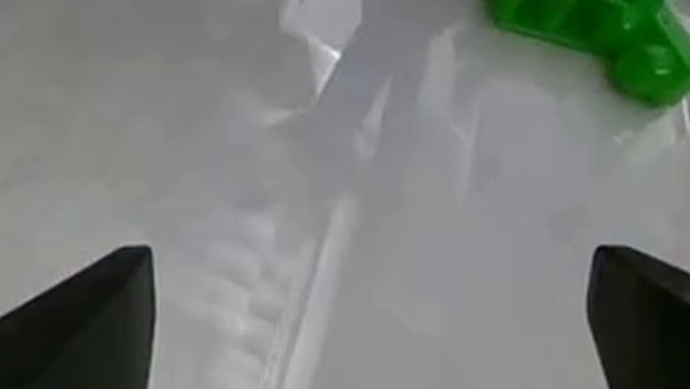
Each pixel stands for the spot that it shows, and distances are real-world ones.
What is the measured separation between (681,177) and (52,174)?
0.319m

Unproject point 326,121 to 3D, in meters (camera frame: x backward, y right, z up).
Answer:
(-0.315, -0.008, 0.029)

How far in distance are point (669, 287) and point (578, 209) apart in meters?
0.278

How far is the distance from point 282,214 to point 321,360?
0.176ft

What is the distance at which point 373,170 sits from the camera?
12.28 inches

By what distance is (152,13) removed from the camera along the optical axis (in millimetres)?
303

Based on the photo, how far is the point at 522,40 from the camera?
1.399ft

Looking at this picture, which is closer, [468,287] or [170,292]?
[170,292]

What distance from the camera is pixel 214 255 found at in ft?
0.830

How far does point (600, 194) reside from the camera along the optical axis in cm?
37.7

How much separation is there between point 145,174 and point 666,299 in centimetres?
19.5

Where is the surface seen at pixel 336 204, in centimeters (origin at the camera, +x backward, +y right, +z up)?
(-29.2, -0.4, -0.3)

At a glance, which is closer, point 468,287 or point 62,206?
point 62,206

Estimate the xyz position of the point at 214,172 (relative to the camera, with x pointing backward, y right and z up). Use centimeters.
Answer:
(-27.2, -4.5, 0.8)

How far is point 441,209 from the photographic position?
318mm

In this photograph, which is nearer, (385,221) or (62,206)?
(62,206)

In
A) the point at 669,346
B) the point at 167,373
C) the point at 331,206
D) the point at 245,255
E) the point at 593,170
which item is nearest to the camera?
the point at 669,346

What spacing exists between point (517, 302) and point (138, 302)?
0.234 meters

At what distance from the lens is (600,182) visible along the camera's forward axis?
38.4 cm

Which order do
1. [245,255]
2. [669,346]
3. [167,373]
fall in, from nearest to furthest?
[669,346], [167,373], [245,255]

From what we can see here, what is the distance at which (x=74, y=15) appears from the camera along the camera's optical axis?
28.2 cm

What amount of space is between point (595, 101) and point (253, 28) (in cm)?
19.6

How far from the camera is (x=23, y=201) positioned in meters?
0.231
